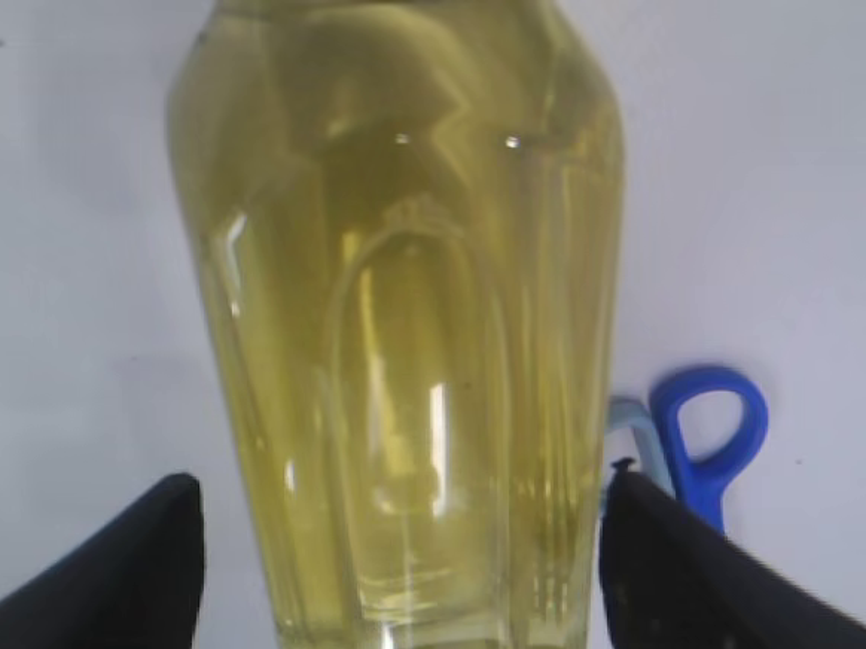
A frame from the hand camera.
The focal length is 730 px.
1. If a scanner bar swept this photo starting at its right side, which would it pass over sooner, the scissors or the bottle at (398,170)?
The scissors
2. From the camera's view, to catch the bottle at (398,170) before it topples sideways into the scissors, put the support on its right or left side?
Right
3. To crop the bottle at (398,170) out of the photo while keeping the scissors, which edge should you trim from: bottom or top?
Top
